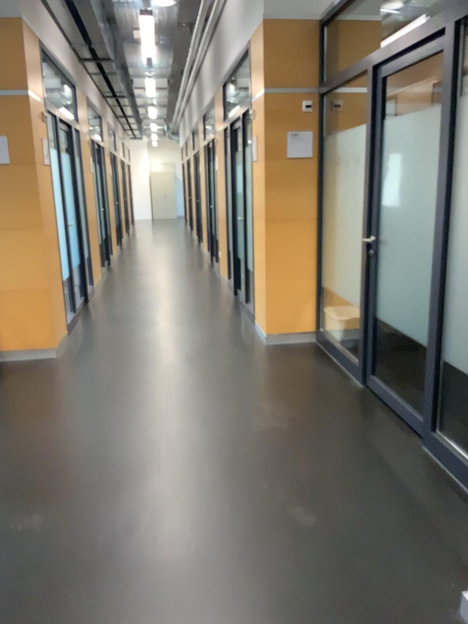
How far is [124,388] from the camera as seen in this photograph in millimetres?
3906

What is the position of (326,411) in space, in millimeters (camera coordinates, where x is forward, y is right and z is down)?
(3460, 579, 621)

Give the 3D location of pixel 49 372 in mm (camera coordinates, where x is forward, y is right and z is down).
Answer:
(4296, -1433, 471)

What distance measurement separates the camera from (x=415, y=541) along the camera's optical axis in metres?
2.18

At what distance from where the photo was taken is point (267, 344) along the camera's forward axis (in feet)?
15.9

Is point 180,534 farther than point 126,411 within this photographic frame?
No

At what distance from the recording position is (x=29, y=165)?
443 cm

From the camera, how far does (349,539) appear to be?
2.20m

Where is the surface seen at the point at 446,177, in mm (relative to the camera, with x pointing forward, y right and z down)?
(2535, 978, -616)

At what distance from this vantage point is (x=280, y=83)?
4.40 m

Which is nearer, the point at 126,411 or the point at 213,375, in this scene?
the point at 126,411

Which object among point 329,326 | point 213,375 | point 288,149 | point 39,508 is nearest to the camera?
point 39,508

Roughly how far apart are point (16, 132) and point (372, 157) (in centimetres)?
275

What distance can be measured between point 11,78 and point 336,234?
2.87 metres

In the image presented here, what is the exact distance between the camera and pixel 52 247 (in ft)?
15.2

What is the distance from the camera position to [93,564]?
2.08m

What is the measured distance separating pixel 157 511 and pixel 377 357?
226 centimetres

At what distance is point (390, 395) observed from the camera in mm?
3445

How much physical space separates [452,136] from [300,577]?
1.97 meters

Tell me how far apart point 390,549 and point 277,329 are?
2.92m

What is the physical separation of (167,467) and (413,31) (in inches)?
99.1

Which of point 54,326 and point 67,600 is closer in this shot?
point 67,600

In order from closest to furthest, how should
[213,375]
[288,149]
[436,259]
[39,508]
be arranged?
[39,508], [436,259], [213,375], [288,149]
